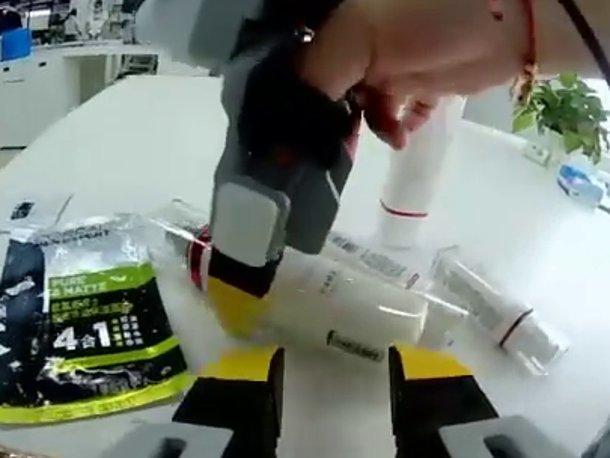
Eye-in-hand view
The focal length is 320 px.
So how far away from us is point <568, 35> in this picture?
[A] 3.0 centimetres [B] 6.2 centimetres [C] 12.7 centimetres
B
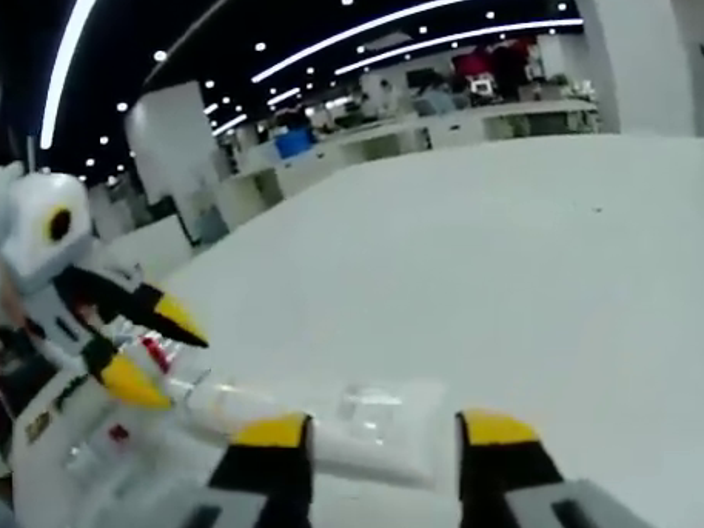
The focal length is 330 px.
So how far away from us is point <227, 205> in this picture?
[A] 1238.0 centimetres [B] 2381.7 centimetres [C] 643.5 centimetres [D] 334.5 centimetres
D
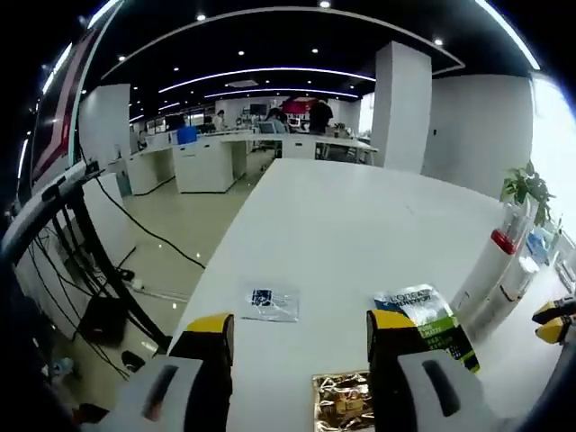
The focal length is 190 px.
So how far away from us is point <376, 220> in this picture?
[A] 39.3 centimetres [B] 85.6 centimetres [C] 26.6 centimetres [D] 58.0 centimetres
A
